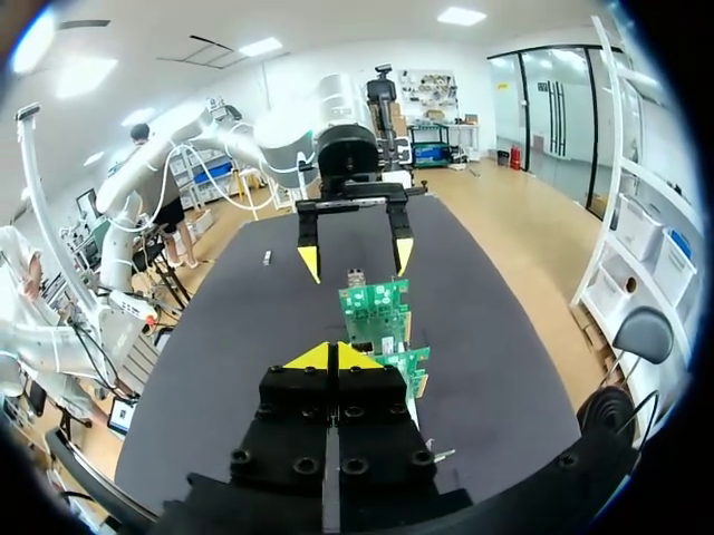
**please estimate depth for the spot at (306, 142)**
13.9 inches

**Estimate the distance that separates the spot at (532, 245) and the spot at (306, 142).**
80.9 inches

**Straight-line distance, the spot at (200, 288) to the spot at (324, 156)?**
19.2 inches

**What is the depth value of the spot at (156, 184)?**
63.1 inches

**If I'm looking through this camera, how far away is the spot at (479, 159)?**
146.7 inches

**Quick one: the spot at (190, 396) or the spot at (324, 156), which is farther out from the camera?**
The spot at (190, 396)

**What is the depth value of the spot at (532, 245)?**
60.1 inches

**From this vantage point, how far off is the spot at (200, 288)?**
20.7 inches

